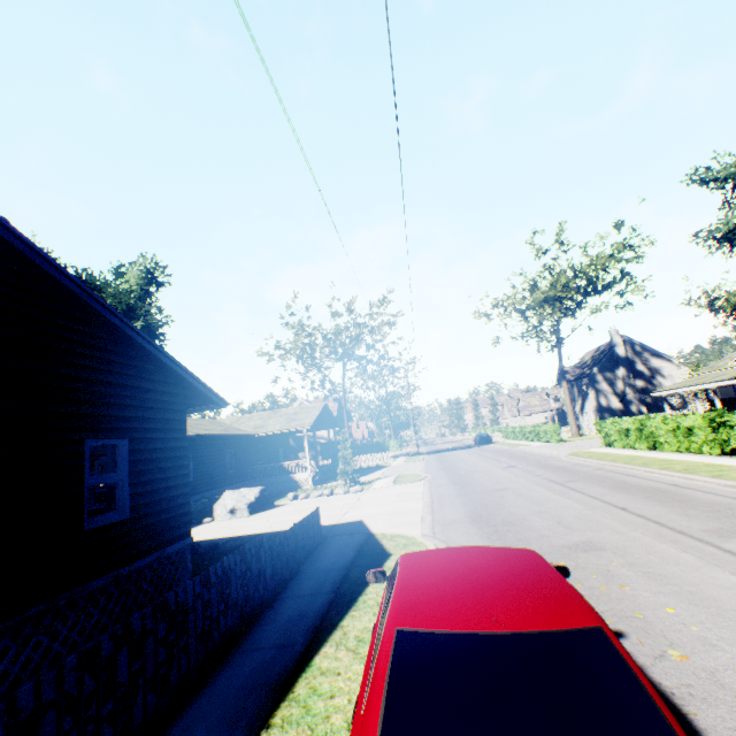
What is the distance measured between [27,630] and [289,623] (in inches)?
150

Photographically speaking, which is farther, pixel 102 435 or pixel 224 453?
pixel 224 453

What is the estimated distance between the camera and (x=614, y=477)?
48.0 ft

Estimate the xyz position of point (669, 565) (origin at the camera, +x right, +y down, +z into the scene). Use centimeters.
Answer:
(519, 339, 632)

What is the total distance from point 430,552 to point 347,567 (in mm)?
5516

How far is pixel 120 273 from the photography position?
41844 millimetres

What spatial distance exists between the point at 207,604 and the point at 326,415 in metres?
30.0

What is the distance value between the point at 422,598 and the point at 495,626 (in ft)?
1.78

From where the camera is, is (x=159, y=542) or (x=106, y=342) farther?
(x=159, y=542)

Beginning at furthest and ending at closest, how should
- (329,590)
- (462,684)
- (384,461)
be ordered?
1. (384,461)
2. (329,590)
3. (462,684)

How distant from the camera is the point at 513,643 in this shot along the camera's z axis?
2148 mm

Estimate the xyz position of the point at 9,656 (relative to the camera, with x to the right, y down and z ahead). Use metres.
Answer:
(-5.05, 4.06, 5.18)

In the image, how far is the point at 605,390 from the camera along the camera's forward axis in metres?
46.3

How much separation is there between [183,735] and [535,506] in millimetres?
10709

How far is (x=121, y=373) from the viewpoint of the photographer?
793 cm

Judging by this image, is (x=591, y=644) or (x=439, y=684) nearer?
(x=439, y=684)

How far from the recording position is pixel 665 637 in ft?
14.6

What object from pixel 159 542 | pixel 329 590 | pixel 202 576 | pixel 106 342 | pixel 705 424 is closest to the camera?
pixel 202 576

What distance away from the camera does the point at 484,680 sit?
6.50ft

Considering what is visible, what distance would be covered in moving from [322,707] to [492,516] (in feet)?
27.8

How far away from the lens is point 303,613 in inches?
248

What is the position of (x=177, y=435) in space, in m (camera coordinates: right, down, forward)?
(-4.88, 1.73, 9.44)

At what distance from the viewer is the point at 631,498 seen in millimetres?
11062
